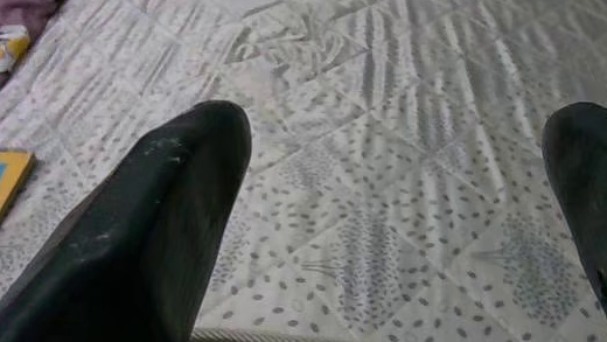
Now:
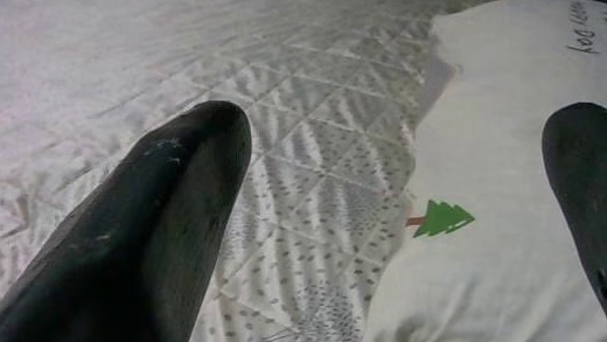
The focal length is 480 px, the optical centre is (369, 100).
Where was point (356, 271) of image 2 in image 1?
hidden
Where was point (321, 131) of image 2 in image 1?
[552, 32]
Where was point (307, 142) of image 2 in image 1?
[541, 37]
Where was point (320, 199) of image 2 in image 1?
[558, 81]
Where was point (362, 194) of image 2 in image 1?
[596, 87]
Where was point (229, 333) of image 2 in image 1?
[494, 150]
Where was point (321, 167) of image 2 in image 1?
[555, 59]
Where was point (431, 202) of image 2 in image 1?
out of view
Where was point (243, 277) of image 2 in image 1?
[499, 117]
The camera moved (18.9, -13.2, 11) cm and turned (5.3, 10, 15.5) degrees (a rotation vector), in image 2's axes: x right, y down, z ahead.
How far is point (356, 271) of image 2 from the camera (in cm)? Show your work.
Match in image 1: hidden, so can't triangulate
Depth by eye ≈ 48.0 cm
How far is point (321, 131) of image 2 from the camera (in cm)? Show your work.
Match in image 1: (552, 32)
Lens distortion: small
Corrected for the turn = (552, 32) rotated by (-5.3, -10, -15.5) degrees = (443, 46)
Disparity in x = 443 - 321 = 122 px
Pixels from centre = 443 - 369 = 74 px
Depth = (focal length × move right - pixels from centre × move ahead) / disparity = (480 × 18.9 - 74 × 11) / 122 = (9072 - 814) / 122 = 8258 / 122 = 67.7 cm
